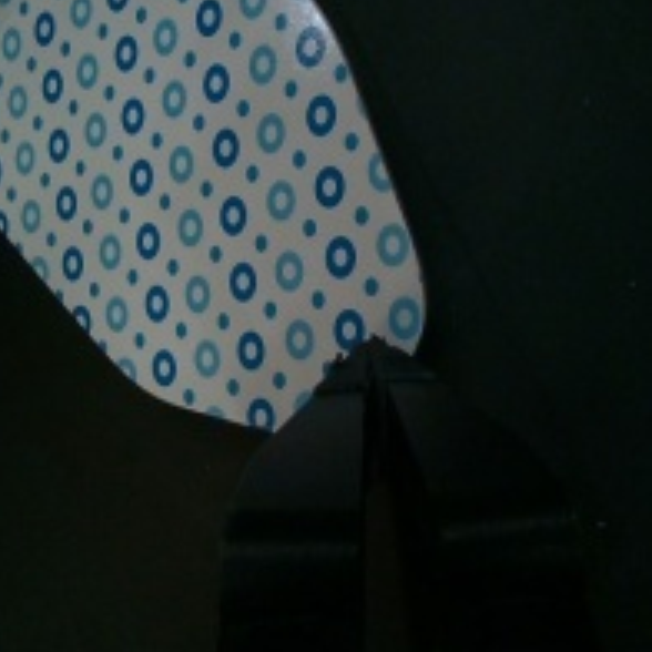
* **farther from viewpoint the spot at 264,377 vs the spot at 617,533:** spot at 264,377
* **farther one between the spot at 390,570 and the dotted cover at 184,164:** dotted cover at 184,164
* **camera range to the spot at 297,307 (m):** 0.155
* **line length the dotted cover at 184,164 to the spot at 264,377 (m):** 0.059
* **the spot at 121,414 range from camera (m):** 0.178
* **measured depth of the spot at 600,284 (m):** 0.132
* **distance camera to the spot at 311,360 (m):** 0.154
